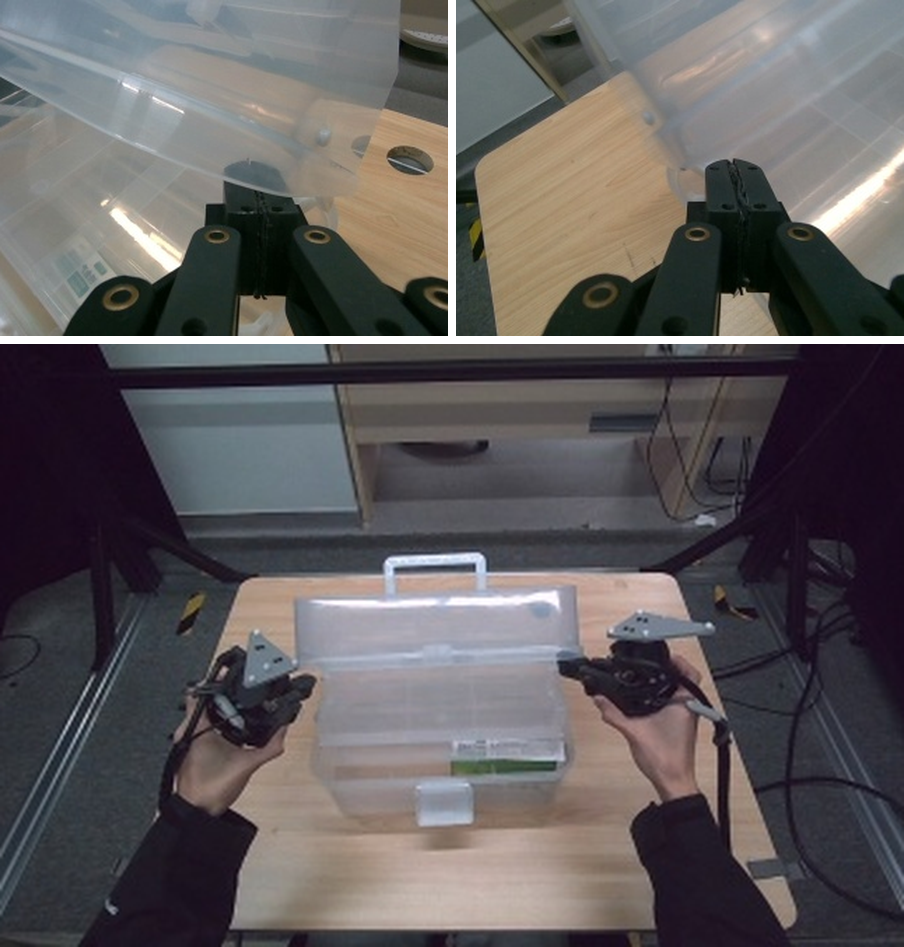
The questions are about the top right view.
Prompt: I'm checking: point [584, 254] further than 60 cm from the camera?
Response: No

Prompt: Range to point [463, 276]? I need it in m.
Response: 1.124

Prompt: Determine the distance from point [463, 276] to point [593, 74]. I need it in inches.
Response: 40.6

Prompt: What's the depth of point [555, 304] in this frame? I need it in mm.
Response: 313

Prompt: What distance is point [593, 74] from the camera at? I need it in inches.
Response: 62.3

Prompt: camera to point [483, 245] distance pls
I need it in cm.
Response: 117.3

